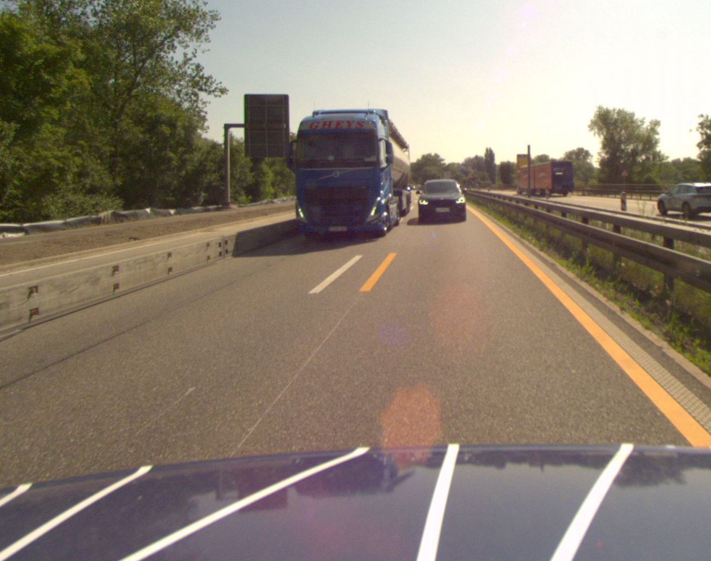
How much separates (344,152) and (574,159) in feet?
153

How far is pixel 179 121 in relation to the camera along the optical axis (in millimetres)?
32351

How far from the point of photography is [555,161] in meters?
53.5

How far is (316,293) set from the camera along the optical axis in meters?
8.50

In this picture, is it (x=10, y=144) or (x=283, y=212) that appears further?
(x=283, y=212)

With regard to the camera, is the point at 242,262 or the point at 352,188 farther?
the point at 352,188

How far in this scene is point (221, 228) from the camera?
73.8 feet

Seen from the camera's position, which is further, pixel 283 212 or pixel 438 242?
pixel 283 212

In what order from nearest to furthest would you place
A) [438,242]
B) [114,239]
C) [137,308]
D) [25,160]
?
[137,308] < [438,242] < [114,239] < [25,160]

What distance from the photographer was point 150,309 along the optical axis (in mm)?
8333

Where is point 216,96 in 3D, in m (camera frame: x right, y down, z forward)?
(-9.21, -12.60, 35.87)

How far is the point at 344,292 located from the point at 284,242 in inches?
316

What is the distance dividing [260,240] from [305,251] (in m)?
1.21

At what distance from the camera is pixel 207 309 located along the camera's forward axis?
8.02 m

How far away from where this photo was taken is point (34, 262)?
13.8 metres

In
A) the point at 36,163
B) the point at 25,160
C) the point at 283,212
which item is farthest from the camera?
the point at 283,212

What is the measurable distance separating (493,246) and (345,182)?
4.46m

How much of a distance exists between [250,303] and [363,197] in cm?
675

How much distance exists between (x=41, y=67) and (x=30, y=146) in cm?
335

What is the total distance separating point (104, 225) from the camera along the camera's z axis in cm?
2414

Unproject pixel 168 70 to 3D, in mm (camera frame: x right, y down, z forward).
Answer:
(-11566, -13455, 33731)

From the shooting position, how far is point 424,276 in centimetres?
937

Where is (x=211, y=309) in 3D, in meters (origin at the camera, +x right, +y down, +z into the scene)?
(-1.93, 0.35, 8.01)
